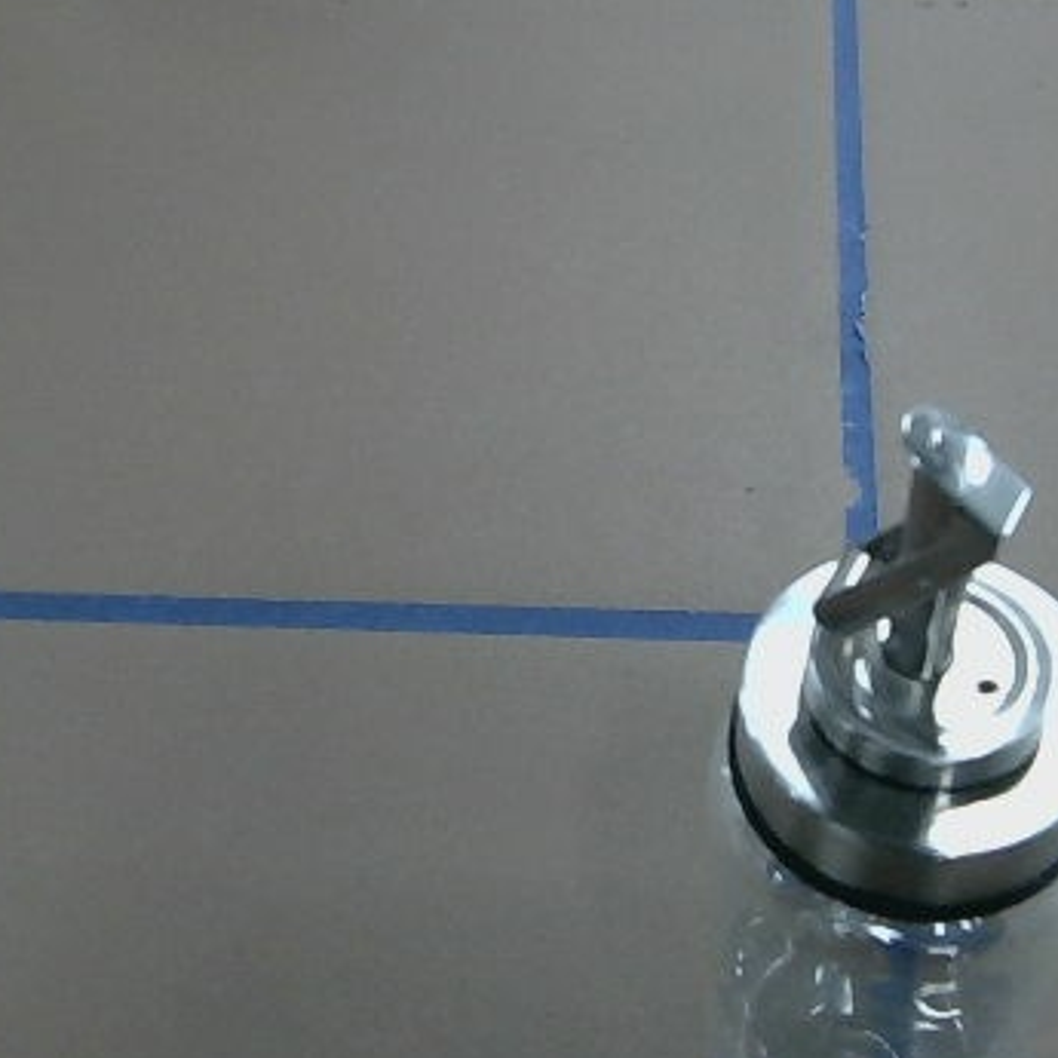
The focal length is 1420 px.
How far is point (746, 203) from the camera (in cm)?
52.0
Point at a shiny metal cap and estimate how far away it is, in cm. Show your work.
Position in the image: (927, 722)
Opposite edges: (814, 881), (1026, 583)
Size in the image = sqrt((1026 - 814)**2 + (881 - 583)**2) = 366 px
True size ~ 5.0 cm
Depth = focal length * true size / size in the image = 1420 * 5.0 / 366 = 19.4 cm
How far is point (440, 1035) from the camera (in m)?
0.332
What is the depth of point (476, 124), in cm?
55.4
